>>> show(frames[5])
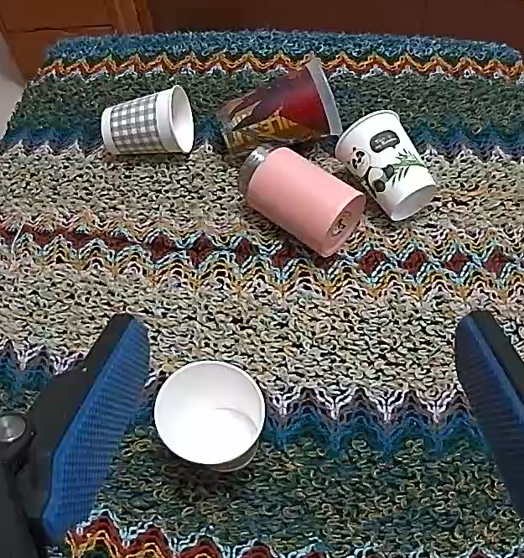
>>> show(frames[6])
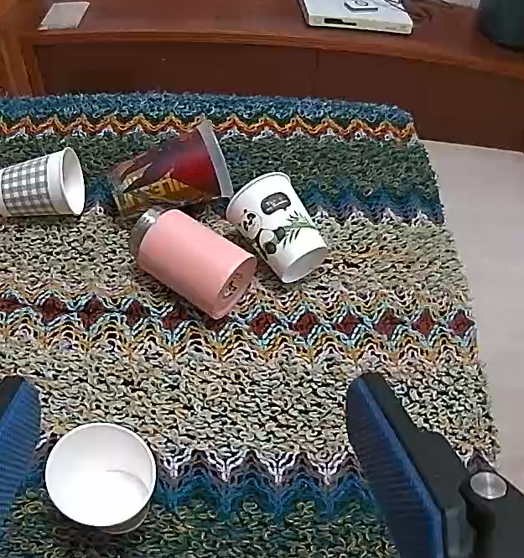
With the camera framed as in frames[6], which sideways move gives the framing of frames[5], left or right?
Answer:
left
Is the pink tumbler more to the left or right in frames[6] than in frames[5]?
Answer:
left
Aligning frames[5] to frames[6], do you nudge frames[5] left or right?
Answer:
left
